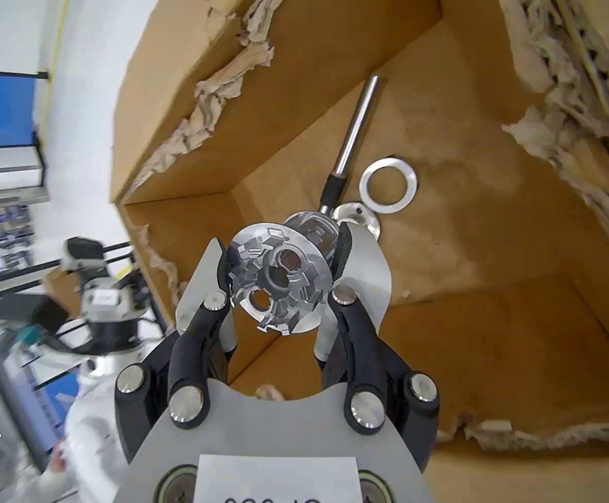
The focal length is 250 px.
Prompt: Distance of the spot at (72, 68) from camera < 4 m?
[A] Yes
[B] No
Response: A

Prompt: Say whether the spot at (53, 20) sits closer to the lens than the spot at (96, 319) does.
[A] Yes
[B] No
Response: B

Prompt: Find the distance between the spot at (102, 199) and the camera.
[A] 2.28 m
[B] 0.49 m
[C] 1.06 m
Response: A

Prompt: Would you say the spot at (79, 29) lies more than 3.1 m from where the camera is?
[A] Yes
[B] No
Response: B

Prompt: Guess how far the spot at (42, 53) is from the lens.
[A] 2.00 m
[B] 0.26 m
[C] 1.01 m
[D] 0.51 m
Response: A

Prompt: Estimate how far from the lens the spot at (26, 107) is.
[A] 1.17 m
[B] 2.39 m
Response: B

